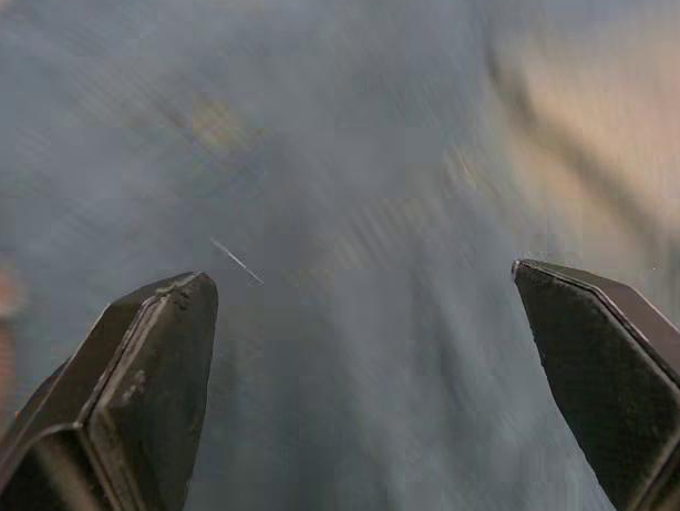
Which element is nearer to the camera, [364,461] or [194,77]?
[364,461]

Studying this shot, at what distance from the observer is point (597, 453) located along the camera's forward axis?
7.4cm

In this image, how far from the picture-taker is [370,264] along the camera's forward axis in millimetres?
162

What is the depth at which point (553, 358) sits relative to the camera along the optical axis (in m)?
0.09

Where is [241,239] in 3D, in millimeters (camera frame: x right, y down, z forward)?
(-41, -7, 179)

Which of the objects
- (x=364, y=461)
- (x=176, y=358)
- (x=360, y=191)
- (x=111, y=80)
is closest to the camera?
(x=176, y=358)

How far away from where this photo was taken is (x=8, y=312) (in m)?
0.19

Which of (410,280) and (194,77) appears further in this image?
(194,77)

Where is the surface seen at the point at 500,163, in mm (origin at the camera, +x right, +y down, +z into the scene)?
(64, -37, 171)

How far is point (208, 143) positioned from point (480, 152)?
0.12 m

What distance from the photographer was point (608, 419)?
71 millimetres

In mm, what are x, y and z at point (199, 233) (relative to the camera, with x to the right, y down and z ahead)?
(-60, -10, 184)

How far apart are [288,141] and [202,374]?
13.2 cm

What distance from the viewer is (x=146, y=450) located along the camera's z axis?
63 mm

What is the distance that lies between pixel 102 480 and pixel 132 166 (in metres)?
0.18

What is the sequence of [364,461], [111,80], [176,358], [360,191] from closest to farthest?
[176,358]
[364,461]
[360,191]
[111,80]

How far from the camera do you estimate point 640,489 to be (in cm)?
6.5

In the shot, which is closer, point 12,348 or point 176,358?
point 176,358

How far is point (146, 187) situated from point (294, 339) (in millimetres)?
104

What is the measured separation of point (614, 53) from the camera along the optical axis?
18.2 cm

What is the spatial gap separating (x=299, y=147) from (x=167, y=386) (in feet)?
0.47

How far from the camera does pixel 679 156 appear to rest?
0.15 m

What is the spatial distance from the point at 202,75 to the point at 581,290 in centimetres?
21.0
